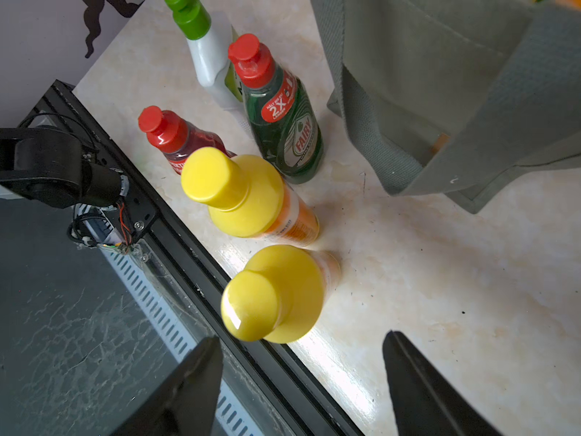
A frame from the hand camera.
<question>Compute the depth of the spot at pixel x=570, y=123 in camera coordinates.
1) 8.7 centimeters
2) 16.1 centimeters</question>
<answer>1)</answer>
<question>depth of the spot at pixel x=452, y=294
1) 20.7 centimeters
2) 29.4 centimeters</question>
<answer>2)</answer>
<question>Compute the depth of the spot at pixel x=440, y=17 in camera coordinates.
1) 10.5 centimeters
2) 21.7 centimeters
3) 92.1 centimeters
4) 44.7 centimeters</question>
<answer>1)</answer>
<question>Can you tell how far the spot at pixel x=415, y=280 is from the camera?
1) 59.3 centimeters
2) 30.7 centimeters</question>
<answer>2)</answer>
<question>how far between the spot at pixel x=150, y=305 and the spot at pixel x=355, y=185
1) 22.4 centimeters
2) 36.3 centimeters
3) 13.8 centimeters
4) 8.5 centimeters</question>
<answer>2)</answer>
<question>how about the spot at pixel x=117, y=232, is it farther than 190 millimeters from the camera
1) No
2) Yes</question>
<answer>2)</answer>
